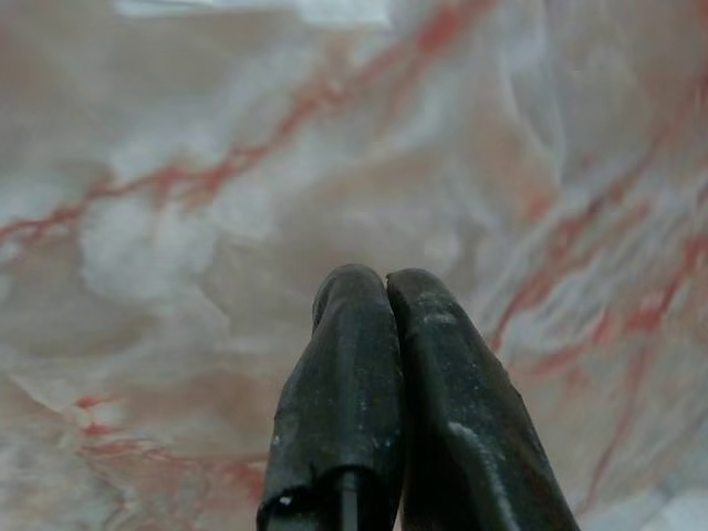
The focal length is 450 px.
> does the spot at column 632, row 58 sit closer to the lens than the spot at column 578, row 406 does
(A) Yes (B) No
A
> I need the actual distance from the spot at column 66, row 90 to the spot at column 632, row 58, not the on-screen one.
(A) 10.1 inches (B) 7.0 inches
A
> What is the true 3D distance from the spot at column 39, row 499 to the spot at column 578, row 406?
(A) 7.9 inches (B) 3.8 inches (C) 1.8 inches (D) 16.6 inches
D
> Range to the spot at column 236, row 491?
(A) 2.8 inches (B) 5.9 inches (C) 12.3 inches
C
> I want to know how far the spot at column 39, row 499 is from the camera.
(A) 20.7 inches (B) 10.3 inches
B
